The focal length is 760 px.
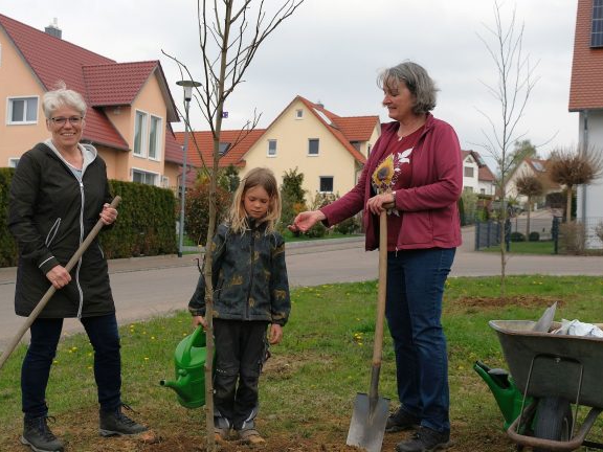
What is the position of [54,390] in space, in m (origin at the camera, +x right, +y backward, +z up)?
(-1.72, -5.19, -1.15)

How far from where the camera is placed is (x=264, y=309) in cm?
390

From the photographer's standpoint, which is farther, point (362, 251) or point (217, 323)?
point (362, 251)

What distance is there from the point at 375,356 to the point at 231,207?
107cm

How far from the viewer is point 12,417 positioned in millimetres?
4420

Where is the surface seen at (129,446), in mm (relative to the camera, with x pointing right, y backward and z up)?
(-852, -3708, -1091)

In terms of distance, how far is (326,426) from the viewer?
4171mm

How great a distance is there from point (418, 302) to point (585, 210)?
2431 centimetres

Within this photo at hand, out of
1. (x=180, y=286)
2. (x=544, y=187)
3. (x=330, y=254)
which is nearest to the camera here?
(x=180, y=286)

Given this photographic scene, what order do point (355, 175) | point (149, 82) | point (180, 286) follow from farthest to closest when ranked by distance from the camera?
1. point (355, 175)
2. point (149, 82)
3. point (180, 286)

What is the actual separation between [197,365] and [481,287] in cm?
858

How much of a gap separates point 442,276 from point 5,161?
26380 millimetres

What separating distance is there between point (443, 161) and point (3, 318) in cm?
727

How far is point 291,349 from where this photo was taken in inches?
254

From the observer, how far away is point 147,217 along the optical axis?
21239 mm

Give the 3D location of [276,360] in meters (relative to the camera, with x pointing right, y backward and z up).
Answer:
(-0.20, -6.06, -1.08)

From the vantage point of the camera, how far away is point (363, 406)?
12.2ft

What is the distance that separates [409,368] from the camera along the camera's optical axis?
4098mm

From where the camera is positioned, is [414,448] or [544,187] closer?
[414,448]

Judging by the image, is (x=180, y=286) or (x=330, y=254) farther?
(x=330, y=254)

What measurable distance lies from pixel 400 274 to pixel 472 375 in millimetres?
1973

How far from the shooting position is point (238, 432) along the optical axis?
12.8ft

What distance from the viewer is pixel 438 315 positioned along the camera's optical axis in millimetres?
3760
